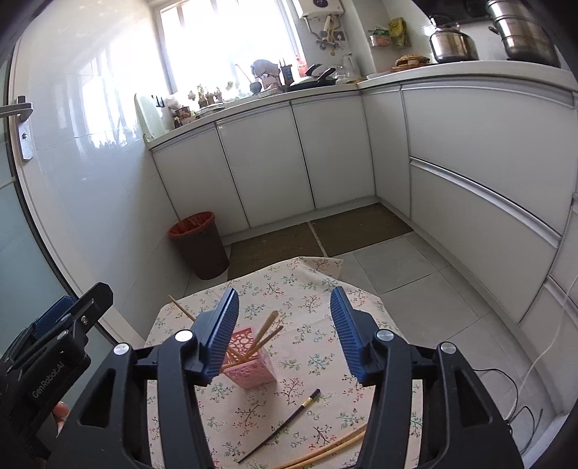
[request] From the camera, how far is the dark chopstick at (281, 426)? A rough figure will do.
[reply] 11 inches
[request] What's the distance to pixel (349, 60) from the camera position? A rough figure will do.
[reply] 47 inches
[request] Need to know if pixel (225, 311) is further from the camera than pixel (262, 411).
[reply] no
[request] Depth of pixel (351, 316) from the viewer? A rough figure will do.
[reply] 4 inches
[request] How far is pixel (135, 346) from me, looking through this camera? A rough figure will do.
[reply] 18 inches
